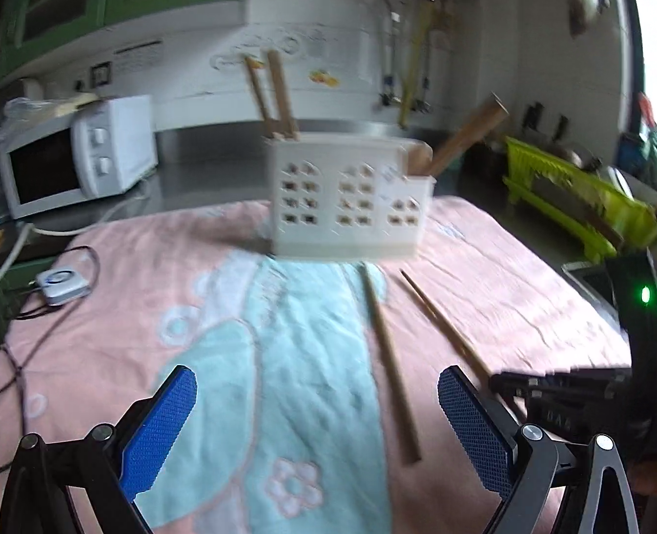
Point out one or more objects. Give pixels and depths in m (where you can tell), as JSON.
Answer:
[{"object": "white microwave", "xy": [74, 158], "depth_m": 0.492}, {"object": "green dish rack", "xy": [578, 196]}]

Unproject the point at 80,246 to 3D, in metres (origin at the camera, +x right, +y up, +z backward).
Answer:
(-0.407, 0.041, -0.371)

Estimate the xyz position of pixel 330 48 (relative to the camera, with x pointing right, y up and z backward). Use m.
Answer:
(0.015, 0.754, -0.836)

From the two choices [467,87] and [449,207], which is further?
[467,87]

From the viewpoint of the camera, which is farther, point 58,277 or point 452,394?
point 58,277

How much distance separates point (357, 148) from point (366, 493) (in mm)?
301

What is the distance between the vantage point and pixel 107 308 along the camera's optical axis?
0.854ft

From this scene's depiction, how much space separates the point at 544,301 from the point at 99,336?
0.515 m

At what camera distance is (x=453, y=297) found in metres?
0.316

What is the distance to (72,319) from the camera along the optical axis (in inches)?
9.37

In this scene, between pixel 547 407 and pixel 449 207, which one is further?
pixel 449 207

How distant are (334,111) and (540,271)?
86.1 cm

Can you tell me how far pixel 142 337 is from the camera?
23.5cm

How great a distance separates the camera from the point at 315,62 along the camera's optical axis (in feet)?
2.807

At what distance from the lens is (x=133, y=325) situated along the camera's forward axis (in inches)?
9.68

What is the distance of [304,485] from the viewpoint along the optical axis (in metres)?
0.149

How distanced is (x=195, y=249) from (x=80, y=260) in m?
0.195

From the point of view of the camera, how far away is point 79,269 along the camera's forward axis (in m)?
0.317
